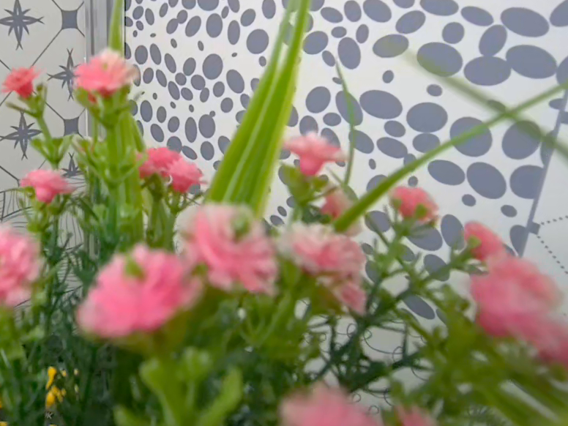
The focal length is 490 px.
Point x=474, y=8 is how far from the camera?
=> 295 millimeters
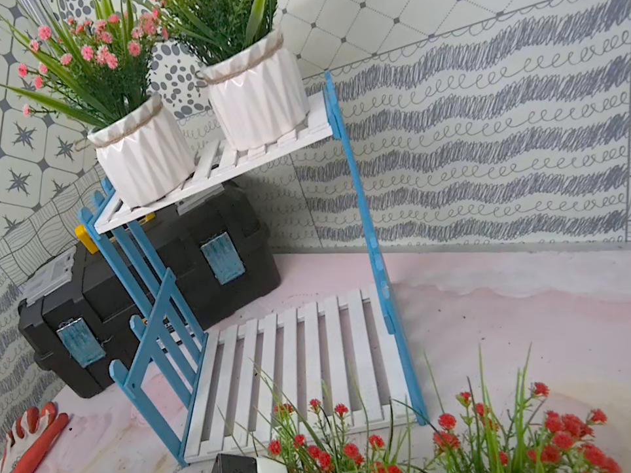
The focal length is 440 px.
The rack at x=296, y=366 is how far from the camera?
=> 559 millimeters
